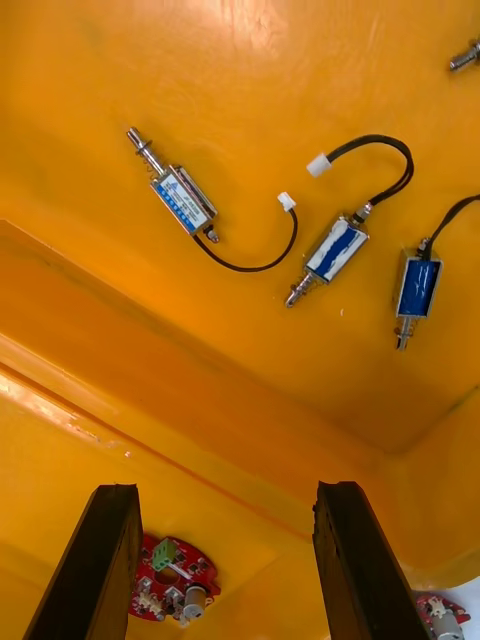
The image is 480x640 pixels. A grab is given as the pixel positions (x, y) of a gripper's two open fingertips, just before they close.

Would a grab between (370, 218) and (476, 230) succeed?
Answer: No

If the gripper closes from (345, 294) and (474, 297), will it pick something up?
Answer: Yes

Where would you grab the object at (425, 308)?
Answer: [[368, 293], [448, 297]]

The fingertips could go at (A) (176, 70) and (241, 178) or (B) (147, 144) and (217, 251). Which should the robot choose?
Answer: B

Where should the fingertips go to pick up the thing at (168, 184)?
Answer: [[159, 221], [218, 172]]

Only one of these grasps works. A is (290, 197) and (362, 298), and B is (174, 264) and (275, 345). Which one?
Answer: A

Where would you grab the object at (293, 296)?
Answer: [[308, 210], [374, 257]]

